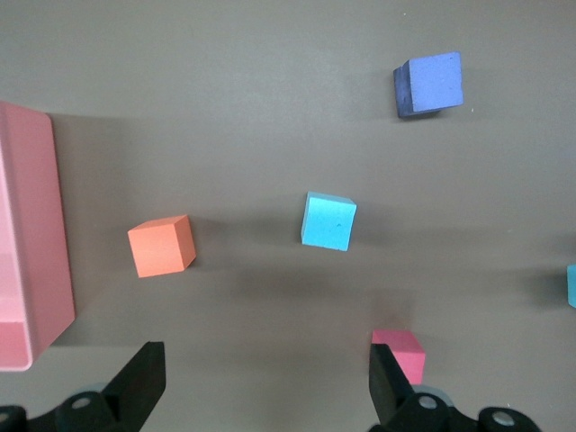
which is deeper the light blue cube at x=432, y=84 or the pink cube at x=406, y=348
The pink cube.
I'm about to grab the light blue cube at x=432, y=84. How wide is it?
74 mm.
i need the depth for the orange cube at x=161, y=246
433 mm.
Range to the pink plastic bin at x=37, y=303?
427 mm.
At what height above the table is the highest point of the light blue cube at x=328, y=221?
59 mm.
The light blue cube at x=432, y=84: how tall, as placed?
60 mm.
